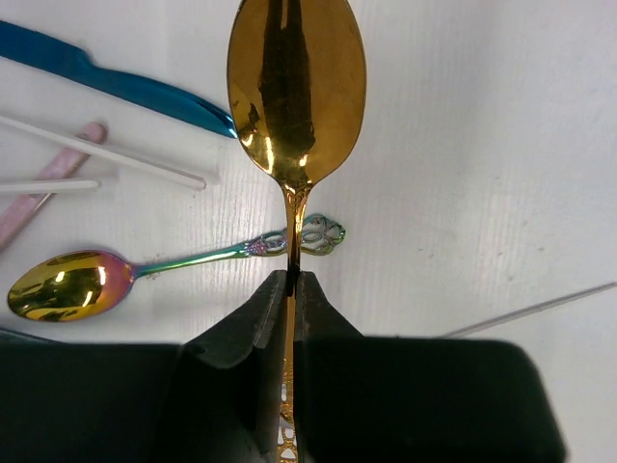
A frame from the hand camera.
Tell me which of the spot at pixel (92, 423) and the spot at pixel (146, 43) is more distant from the lens. The spot at pixel (146, 43).
